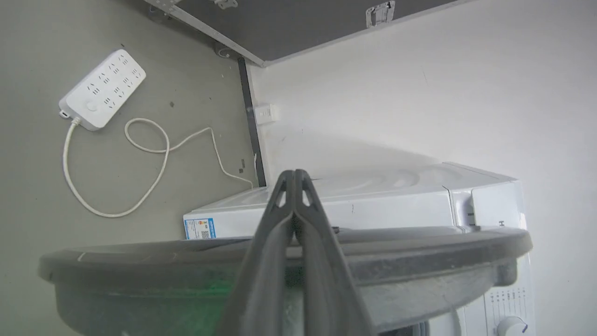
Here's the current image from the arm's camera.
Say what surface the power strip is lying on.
The grey floor
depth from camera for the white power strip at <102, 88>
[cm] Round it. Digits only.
54
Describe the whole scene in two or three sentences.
The view is tilted, with a grey floor on the left and a white wall on the right. A white power strip with a curling cable lies on the floor, and a white appliance with a control dial stands by the wall. Dark gripper fingers and a grey rounded rim fill the lower part of the foreground.
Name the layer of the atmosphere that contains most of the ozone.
The stratosphere
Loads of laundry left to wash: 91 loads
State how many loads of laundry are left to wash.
91 loads
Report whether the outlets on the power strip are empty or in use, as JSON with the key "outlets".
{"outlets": "empty"}
